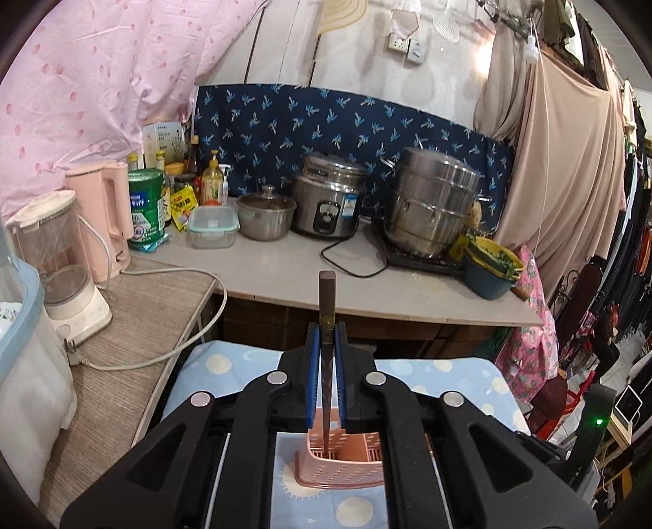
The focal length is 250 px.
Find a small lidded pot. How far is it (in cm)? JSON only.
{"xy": [264, 216], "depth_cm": 69.8}
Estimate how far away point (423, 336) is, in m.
0.773
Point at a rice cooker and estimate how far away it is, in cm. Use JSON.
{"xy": [327, 199], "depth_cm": 74.3}
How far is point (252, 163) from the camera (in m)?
0.984
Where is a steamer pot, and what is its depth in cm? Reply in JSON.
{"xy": [432, 204], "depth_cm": 66.6}
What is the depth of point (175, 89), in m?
0.612
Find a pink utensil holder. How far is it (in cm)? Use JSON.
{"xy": [346, 464], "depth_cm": 17.6}
